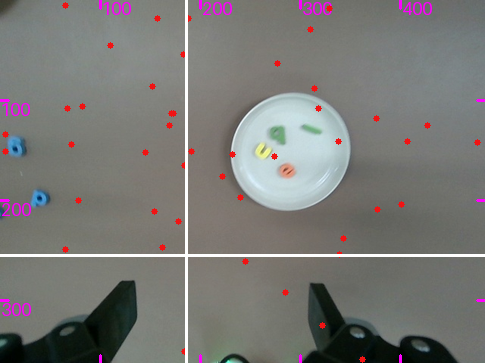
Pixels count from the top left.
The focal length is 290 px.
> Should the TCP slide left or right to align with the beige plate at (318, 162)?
Right
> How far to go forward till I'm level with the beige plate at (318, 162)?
356 millimeters
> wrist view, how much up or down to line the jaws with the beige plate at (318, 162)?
Up by 53 millimeters
